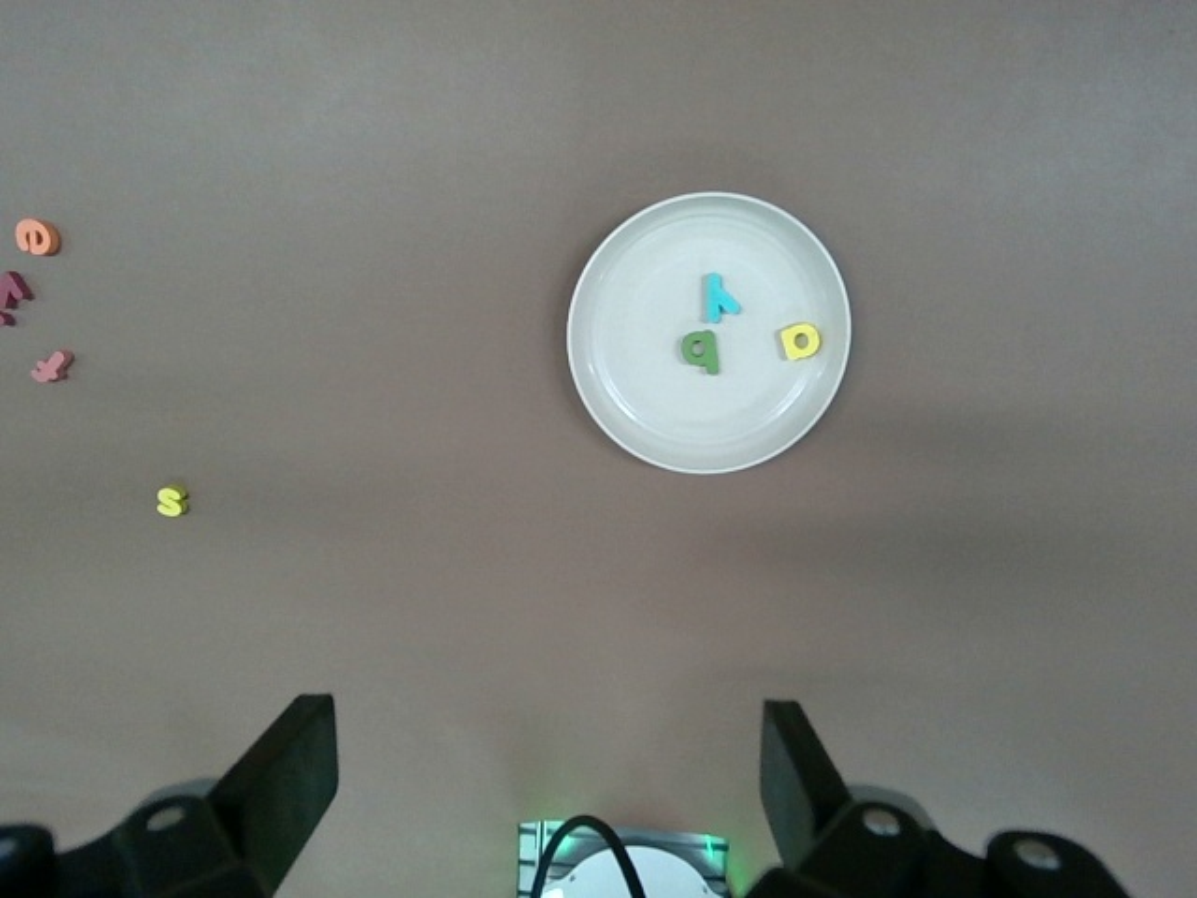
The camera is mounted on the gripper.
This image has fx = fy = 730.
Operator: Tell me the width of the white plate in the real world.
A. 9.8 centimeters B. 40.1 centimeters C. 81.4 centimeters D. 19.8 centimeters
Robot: D
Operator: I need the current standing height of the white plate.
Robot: 1.8 centimeters
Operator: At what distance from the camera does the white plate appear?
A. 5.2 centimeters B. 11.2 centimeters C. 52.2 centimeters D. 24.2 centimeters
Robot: C
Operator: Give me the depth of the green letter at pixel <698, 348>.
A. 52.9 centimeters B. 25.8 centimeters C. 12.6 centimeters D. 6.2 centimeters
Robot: A
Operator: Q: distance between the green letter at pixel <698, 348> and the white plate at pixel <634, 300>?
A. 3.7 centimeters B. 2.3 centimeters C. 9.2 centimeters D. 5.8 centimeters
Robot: D
